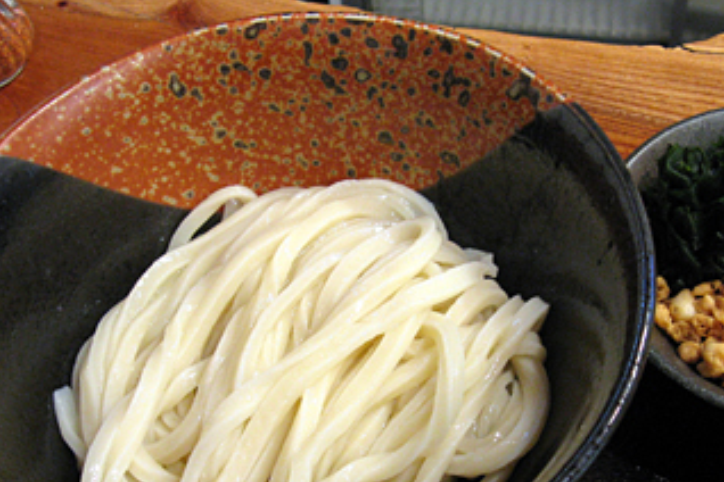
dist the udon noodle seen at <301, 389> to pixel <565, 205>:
10 centimeters.
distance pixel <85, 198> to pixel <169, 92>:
5 centimeters.
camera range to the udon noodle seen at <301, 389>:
34 centimeters.
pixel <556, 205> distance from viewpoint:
36 centimeters.
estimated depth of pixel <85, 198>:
37 centimeters.
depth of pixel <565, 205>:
35 centimeters.
